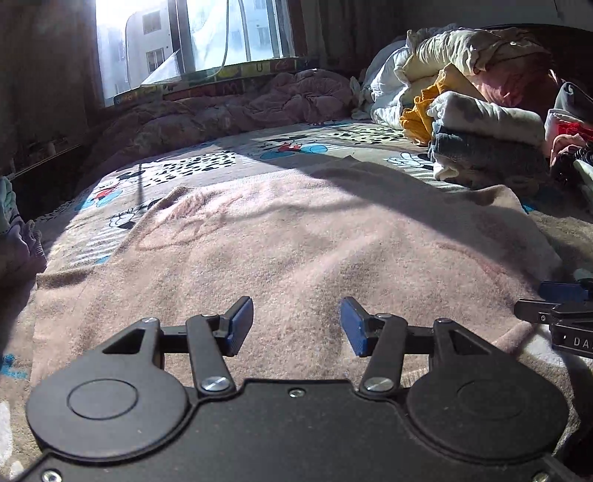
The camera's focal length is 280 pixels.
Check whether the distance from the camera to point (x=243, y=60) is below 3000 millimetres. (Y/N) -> Y
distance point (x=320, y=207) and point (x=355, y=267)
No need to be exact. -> Roughly 139 millimetres.
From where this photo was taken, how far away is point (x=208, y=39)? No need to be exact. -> It's roughly 1324 millimetres from the lens.
